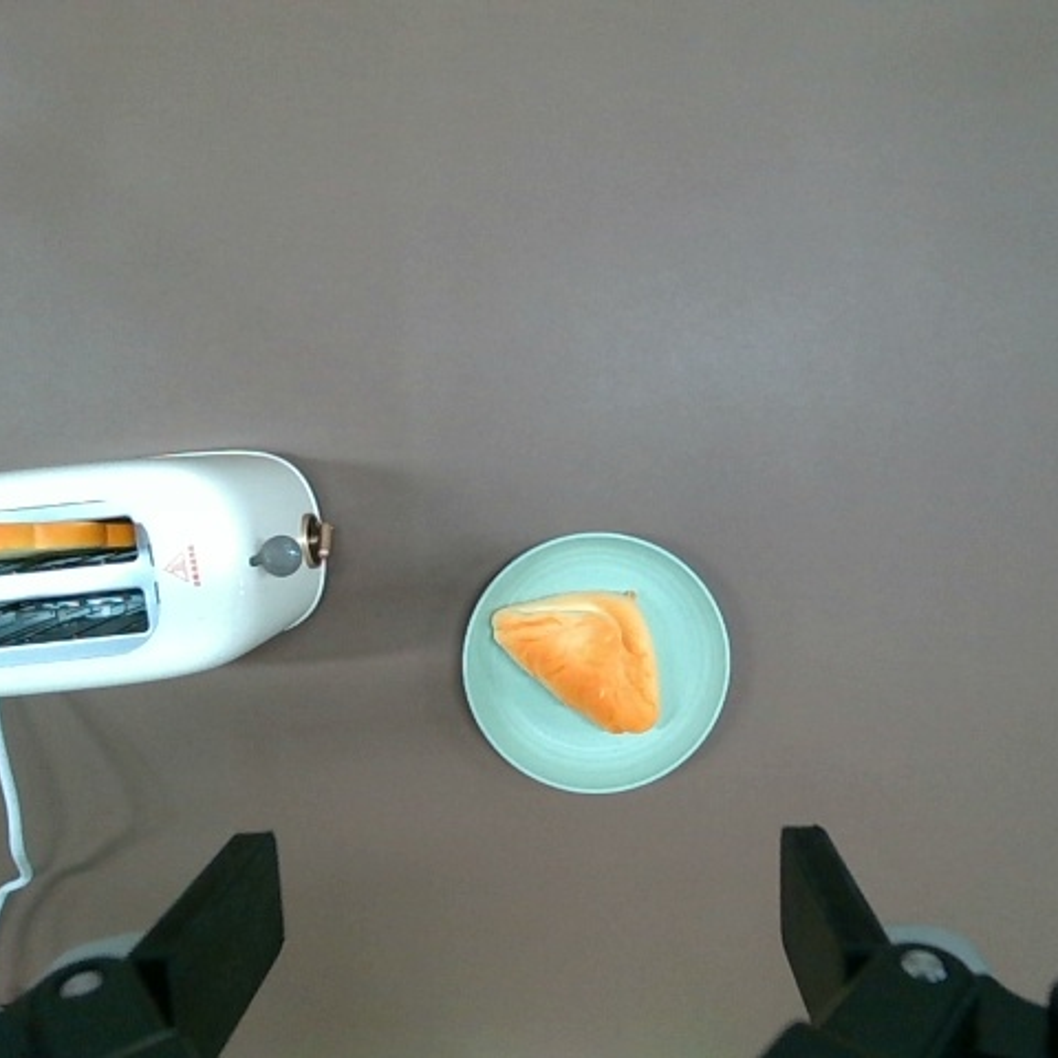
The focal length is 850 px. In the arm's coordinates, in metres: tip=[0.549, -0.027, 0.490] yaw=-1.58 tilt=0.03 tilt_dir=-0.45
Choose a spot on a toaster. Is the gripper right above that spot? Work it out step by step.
Toaster: at (100, 567)
Going straight down, the gripper lands at: (574, 536)
Error right in the image ≈ -0.272 m
Error up in the image ≈ 0.004 m
Image right, in the arm's axes = (cos(yaw), sin(yaw)) = (cos(-1.58), sin(-1.58)) = (-0.009, -1.000)
Image up, in the arm's axes = (-sin(yaw), cos(yaw)) = (1.000, -0.009)
Move = error right · image right + error up · image up = -0.272 · (-0.009, -1.000) + 0.004 · (1.000, -0.009) = (0.006, 0.272) m
New position = tip + move = (0.549, -0.027) + (0.006, 0.272) = (0.555, 0.245) m
Length of the move = √(0.006² + 0.272²) = 0.272 m
Lined up (within 0.02 m)? 0.272 ≥ 0.02, so no
